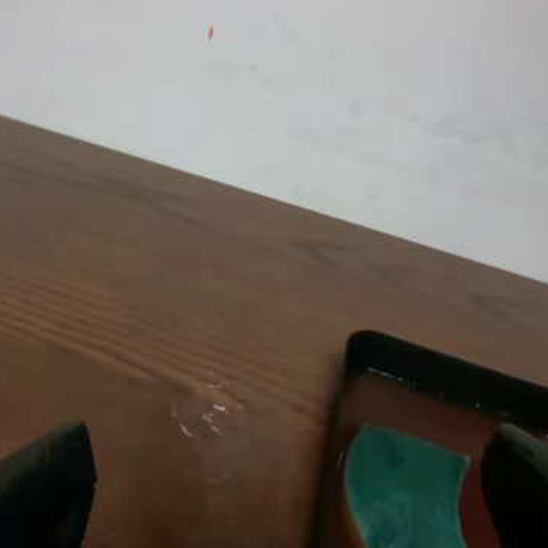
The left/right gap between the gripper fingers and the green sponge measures 0.062m right.
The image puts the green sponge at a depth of 0.269m.
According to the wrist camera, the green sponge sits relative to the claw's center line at 0.143m down.
